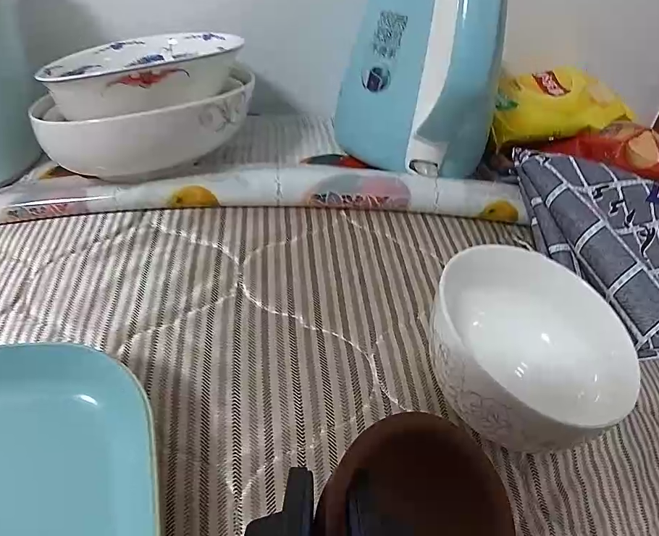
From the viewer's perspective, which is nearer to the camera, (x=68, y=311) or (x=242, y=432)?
(x=242, y=432)

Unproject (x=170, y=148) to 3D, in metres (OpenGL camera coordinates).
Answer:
(-0.114, 0.092, -0.306)

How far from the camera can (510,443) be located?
186mm

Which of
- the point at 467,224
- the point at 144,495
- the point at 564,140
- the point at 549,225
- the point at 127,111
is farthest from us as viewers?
the point at 564,140

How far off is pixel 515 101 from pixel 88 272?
0.42m

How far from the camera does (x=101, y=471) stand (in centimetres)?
16.7

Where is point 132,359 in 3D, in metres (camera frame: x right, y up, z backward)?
(-0.110, -0.047, -0.228)

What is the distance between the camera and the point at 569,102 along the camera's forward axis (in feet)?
1.34

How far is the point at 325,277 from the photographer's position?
0.964 feet

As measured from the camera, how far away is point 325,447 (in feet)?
0.67

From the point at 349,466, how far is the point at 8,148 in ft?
1.38

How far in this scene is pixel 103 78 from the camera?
265 millimetres

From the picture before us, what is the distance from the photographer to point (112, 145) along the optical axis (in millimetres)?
284

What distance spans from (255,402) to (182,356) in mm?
51

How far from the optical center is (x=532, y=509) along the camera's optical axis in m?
0.19

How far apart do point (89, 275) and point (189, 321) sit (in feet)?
0.28

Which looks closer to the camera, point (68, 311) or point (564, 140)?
point (68, 311)
